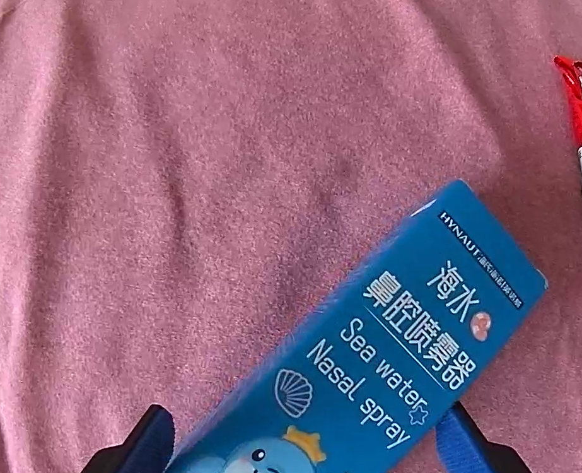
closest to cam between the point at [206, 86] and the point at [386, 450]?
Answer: the point at [386, 450]
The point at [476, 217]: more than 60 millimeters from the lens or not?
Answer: yes
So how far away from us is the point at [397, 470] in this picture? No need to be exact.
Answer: ~131 millimeters
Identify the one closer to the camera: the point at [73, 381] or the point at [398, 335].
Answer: the point at [398, 335]
